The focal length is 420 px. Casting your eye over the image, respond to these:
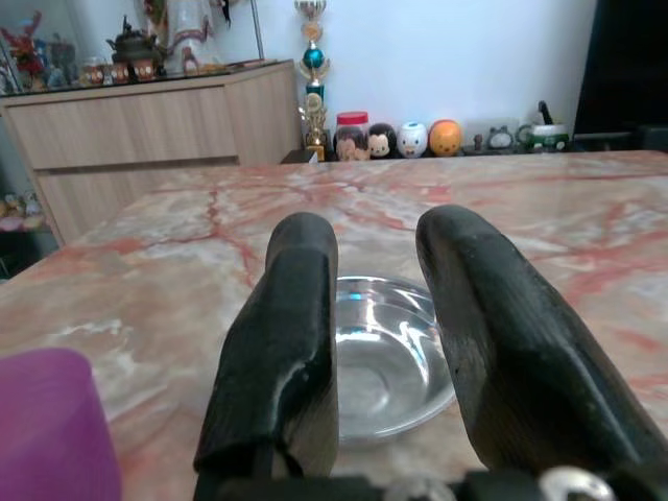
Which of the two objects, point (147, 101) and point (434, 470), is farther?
point (147, 101)

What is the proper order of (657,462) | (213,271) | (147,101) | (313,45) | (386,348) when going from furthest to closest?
(313,45), (147,101), (213,271), (386,348), (657,462)

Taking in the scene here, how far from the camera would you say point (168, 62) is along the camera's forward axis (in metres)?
1.195

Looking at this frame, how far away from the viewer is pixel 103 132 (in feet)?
3.328

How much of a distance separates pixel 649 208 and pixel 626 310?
258mm

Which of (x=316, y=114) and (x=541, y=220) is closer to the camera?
(x=541, y=220)

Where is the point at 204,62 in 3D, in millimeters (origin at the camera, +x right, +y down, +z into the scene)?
(-376, -531, 1197)

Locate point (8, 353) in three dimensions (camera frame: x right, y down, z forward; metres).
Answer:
(-0.282, 0.092, 0.360)

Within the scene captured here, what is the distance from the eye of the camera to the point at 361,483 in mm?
70

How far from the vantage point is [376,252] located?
472 mm

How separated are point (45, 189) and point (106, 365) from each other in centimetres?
103.7

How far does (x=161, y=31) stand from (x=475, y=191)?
111.9 cm

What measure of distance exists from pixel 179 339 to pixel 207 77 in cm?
73.3

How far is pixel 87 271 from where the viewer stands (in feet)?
1.625

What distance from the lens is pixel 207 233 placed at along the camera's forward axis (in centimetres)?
57.1

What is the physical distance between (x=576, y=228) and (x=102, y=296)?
53.2 centimetres

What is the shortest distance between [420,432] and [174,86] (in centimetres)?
92.2

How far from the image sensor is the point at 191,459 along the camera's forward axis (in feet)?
0.818

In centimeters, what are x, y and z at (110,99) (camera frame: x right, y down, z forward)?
(-52.3, -34.3, 96.8)

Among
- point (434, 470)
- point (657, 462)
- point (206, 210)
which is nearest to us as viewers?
point (657, 462)

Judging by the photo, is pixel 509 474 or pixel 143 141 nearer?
pixel 509 474

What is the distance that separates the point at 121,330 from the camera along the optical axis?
1.240ft

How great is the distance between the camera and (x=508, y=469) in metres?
0.081
